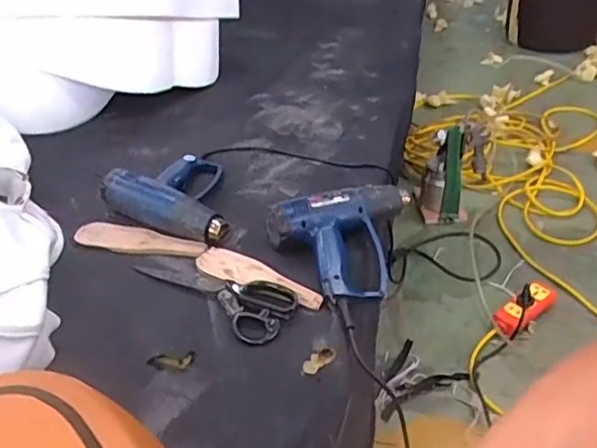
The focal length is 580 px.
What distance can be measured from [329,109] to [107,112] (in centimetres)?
52.1

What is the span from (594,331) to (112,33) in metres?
1.256

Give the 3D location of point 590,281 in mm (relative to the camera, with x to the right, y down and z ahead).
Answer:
(689, 135, 1366)

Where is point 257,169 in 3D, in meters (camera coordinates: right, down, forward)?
(-0.080, -0.108, 1.134)

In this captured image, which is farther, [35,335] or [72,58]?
[72,58]

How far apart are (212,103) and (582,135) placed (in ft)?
3.592

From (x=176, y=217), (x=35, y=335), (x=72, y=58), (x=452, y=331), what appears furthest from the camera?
(x=72, y=58)

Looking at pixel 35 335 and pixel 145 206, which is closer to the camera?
pixel 35 335

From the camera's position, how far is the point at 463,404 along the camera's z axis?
1.061m

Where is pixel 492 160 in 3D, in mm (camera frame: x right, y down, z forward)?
(580, -189, 1734)

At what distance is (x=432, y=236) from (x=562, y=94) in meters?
0.918

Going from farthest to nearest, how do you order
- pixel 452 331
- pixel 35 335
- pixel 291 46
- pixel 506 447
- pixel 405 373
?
pixel 291 46, pixel 452 331, pixel 405 373, pixel 35 335, pixel 506 447

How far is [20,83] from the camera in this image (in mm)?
1299

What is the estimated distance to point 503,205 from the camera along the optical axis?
59.96 inches

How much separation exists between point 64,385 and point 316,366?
33.1cm

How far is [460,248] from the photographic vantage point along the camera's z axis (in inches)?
55.37

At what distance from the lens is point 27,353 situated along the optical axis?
2.305ft

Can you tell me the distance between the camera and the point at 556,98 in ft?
6.430

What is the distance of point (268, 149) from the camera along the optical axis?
1186 millimetres

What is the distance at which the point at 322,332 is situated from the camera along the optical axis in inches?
30.91

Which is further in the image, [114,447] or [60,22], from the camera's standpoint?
[60,22]

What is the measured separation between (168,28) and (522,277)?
1.014 metres

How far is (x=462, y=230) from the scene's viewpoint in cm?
147.1
